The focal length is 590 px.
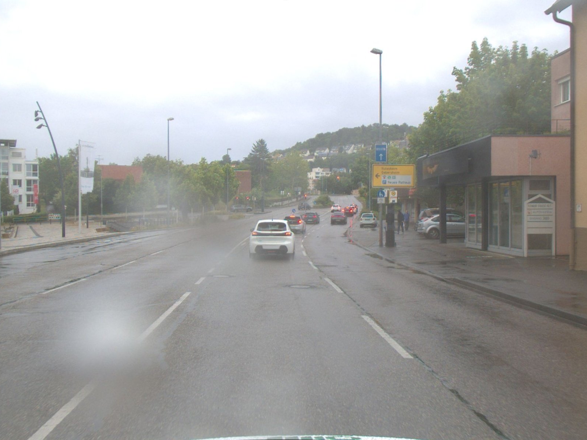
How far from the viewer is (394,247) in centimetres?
2983

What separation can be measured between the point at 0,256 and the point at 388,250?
16884mm

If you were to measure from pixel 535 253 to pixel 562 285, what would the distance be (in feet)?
31.7

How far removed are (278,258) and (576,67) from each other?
11.9 m

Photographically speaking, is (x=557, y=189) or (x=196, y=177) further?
(x=196, y=177)

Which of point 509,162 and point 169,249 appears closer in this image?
point 509,162

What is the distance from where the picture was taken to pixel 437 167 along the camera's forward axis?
26836 mm

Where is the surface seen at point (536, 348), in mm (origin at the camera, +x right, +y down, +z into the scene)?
(2943, 1485, 7254)

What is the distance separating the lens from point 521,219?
897 inches

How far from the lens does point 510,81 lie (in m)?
34.4

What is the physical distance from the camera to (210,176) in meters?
69.4

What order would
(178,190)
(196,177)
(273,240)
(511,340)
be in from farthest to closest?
(196,177) → (178,190) → (273,240) → (511,340)

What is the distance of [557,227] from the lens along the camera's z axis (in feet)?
72.7

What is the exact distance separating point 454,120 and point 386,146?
8.98 metres

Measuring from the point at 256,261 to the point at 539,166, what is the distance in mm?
11029

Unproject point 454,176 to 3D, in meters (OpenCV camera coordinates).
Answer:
(8.48, -2.21, 31.49)

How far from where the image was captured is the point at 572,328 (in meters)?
8.70

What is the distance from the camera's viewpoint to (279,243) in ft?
69.9

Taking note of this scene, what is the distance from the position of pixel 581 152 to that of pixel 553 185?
6.76 meters

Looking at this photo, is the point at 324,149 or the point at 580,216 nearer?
the point at 580,216

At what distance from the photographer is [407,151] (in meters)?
48.9

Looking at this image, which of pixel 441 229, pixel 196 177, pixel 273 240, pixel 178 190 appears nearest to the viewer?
pixel 273 240

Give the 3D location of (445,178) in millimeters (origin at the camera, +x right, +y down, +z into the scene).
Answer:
(8091, -2105, 31629)
